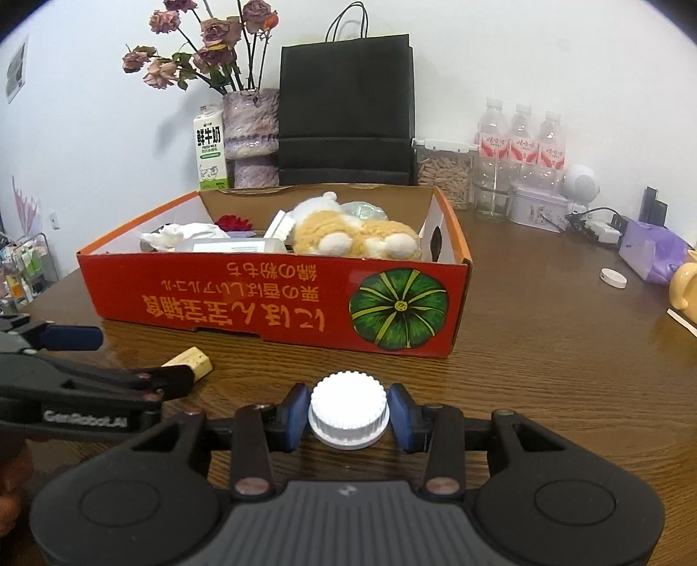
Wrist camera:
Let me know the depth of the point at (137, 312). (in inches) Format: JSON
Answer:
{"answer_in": 9.4}
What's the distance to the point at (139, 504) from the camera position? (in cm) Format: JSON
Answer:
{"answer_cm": 4.2}
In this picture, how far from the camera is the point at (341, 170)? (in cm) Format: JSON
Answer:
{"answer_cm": 56.2}
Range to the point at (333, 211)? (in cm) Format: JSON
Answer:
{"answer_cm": 25.4}
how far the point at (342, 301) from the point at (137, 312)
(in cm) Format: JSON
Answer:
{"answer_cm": 18.6}
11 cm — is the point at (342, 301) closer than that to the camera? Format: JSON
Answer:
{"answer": false}
